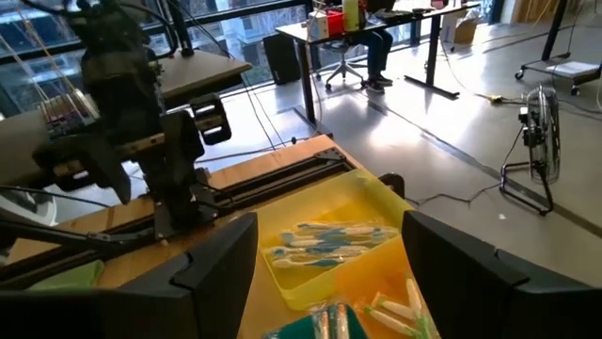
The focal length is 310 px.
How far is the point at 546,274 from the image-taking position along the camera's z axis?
0.201 feet

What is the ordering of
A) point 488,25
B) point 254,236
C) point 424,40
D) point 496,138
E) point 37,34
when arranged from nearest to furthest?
1. point 254,236
2. point 496,138
3. point 37,34
4. point 424,40
5. point 488,25

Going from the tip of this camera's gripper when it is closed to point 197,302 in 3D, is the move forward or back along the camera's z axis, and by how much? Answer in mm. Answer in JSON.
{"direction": "back", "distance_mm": 50}

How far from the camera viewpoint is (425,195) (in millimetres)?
1862

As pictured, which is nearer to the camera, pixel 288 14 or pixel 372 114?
pixel 372 114

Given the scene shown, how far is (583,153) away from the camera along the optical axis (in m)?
1.989

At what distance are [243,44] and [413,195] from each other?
277.5 cm

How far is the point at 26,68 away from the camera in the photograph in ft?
9.109

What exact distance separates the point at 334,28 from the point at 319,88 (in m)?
1.367

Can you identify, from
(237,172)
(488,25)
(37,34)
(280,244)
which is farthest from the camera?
(488,25)

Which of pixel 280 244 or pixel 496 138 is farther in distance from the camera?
pixel 496 138

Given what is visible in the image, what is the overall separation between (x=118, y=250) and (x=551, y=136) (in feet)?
6.199

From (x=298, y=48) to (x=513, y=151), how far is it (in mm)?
1749

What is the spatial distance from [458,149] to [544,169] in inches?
28.77

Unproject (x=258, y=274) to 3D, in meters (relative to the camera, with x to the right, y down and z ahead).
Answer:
(-0.082, 0.177, 0.512)

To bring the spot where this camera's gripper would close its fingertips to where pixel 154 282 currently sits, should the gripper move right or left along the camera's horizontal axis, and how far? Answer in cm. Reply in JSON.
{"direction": "left", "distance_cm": 4.0}

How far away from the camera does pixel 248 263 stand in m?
0.092

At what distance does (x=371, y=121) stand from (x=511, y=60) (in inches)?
81.81

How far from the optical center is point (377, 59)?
3.124m

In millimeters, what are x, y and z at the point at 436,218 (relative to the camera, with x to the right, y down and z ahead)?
(727, 277, 1699)

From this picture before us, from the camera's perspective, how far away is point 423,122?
2.592 m

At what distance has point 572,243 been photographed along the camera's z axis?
4.760 ft

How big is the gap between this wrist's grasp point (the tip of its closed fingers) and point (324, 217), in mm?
503

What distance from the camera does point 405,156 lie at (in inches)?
87.70

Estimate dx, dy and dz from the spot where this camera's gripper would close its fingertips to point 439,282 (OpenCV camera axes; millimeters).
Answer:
(25, 12, -27)

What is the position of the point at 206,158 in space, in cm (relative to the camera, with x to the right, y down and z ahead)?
(-84.2, -8.9, 254.7)

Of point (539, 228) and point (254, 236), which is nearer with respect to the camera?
point (254, 236)
